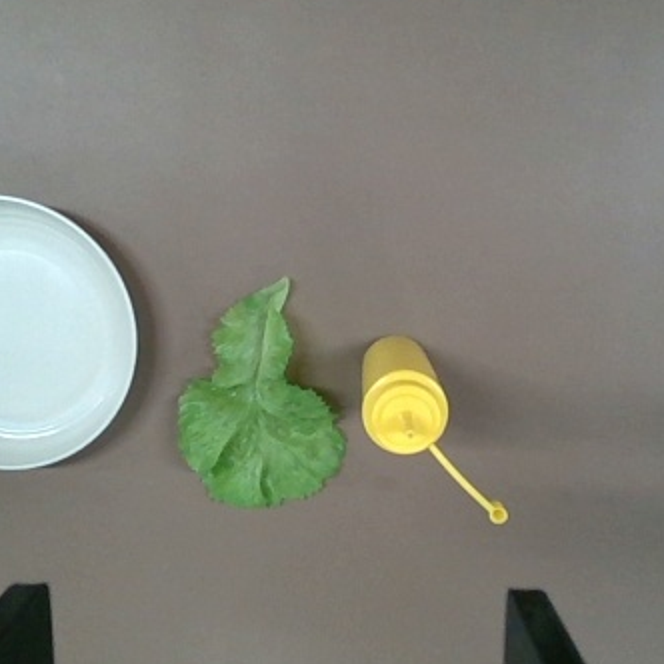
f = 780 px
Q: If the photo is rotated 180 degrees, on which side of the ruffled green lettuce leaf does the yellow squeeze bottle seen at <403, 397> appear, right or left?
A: left
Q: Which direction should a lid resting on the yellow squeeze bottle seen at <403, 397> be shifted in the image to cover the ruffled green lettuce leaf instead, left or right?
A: left
